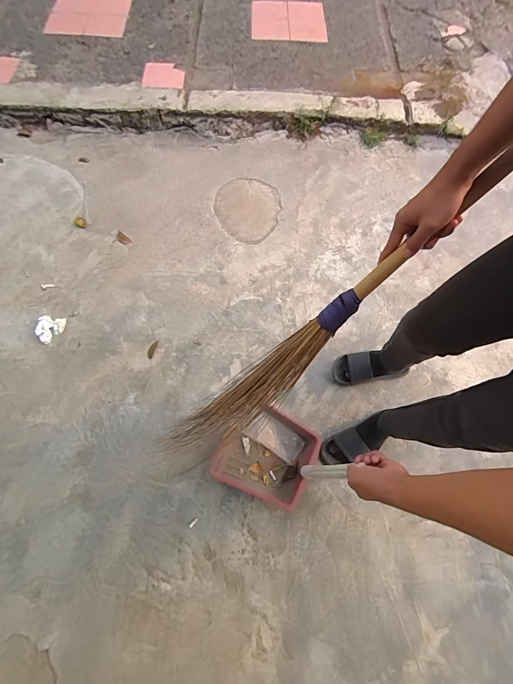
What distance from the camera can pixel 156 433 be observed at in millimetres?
1089

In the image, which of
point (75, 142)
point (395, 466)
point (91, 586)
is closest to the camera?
point (395, 466)

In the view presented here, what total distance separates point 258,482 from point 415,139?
5.369 feet

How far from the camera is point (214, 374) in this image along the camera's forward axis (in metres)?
1.153

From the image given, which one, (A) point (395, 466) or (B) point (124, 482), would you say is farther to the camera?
(B) point (124, 482)

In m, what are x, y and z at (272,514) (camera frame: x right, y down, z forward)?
(0.049, 0.522, 1.008)

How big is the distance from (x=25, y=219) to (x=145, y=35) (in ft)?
3.918

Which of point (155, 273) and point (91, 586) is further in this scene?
point (155, 273)

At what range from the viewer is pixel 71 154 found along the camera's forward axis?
1531mm

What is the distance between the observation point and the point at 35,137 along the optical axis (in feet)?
5.188

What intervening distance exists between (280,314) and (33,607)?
113.2cm

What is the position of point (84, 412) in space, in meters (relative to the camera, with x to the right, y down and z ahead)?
(-0.568, 0.232, 1.099)

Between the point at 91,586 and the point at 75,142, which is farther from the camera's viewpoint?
the point at 75,142

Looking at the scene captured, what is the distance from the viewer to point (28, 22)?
1777 millimetres

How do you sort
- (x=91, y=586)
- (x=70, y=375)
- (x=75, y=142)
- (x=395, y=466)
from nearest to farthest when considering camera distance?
(x=395, y=466)
(x=91, y=586)
(x=70, y=375)
(x=75, y=142)

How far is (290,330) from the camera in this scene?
47.91 inches

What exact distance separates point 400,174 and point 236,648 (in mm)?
1819

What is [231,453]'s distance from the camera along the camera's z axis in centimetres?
102.2

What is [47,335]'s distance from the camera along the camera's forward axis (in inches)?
46.86

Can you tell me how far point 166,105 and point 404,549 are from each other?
77.86 inches

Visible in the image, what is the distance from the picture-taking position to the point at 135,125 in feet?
5.124

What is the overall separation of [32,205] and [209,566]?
5.092ft

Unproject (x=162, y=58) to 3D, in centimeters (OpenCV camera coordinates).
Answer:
(-46.6, -140.7, 165.8)
